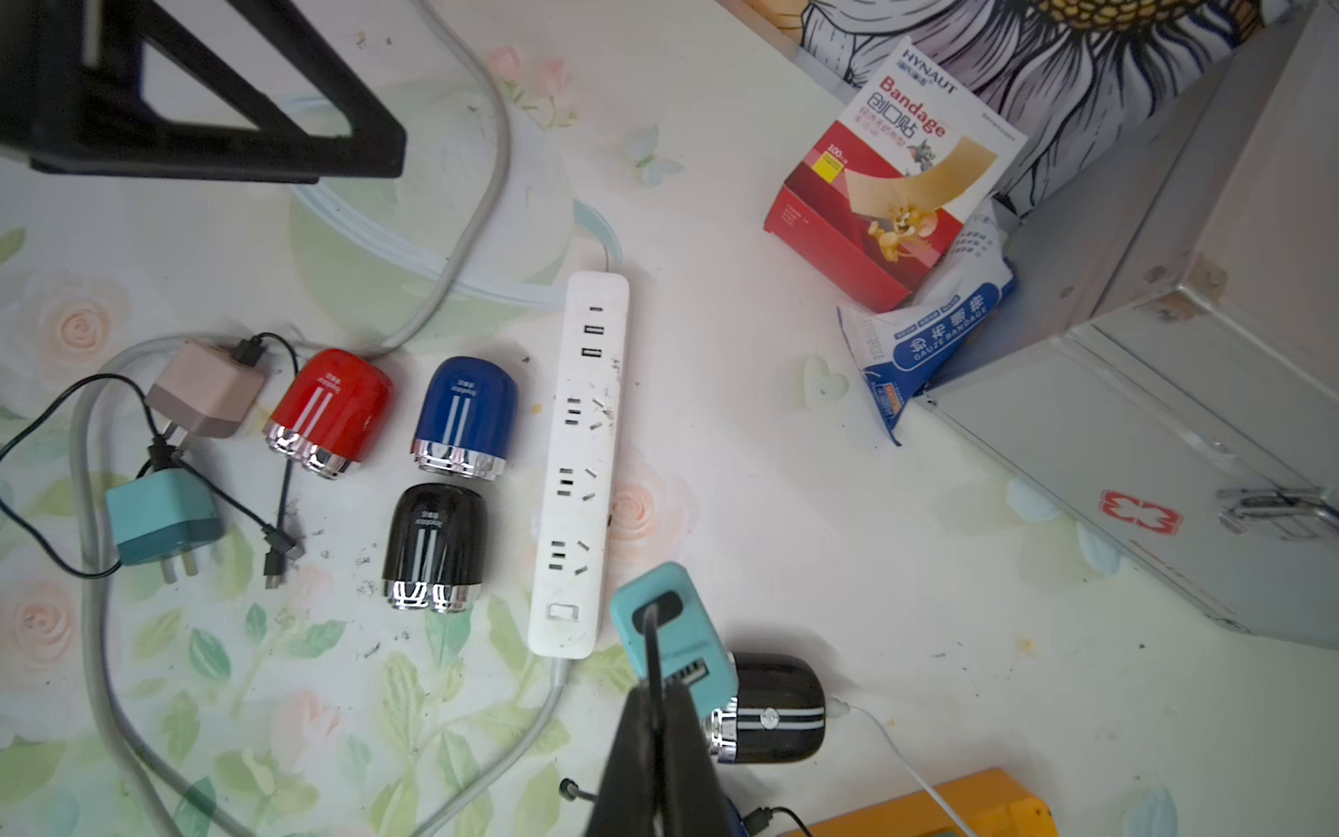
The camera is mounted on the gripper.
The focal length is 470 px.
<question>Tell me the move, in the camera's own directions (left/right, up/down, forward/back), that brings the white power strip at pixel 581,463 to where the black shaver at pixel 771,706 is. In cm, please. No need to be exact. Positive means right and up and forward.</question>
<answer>[11, -13, -2]</answer>
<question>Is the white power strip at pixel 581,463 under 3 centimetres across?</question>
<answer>no</answer>
